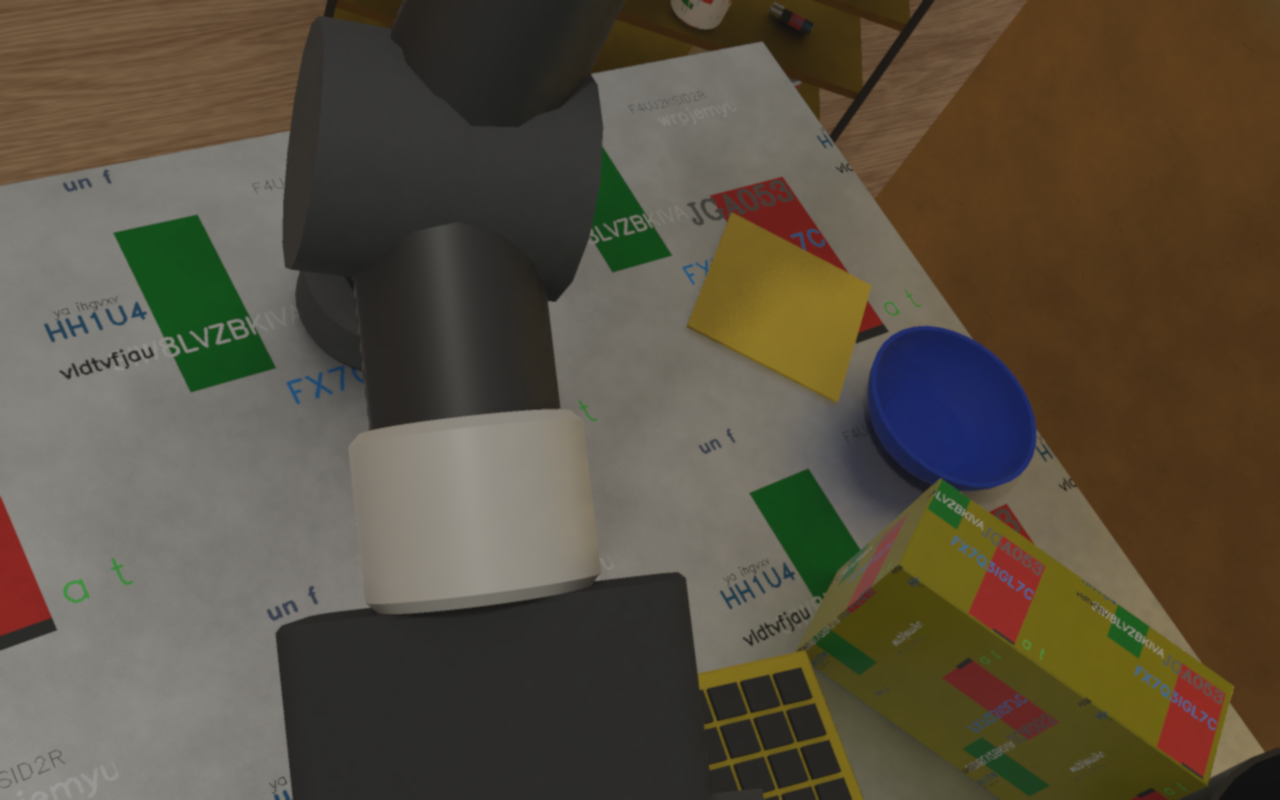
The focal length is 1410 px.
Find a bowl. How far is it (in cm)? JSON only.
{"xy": [950, 409], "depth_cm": 85.5}
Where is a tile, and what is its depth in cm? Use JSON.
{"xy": [781, 307], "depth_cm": 85.1}
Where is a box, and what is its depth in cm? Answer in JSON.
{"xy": [1014, 663], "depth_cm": 65.1}
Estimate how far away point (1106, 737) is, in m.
0.65
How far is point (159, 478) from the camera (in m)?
0.66
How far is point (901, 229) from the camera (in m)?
1.36
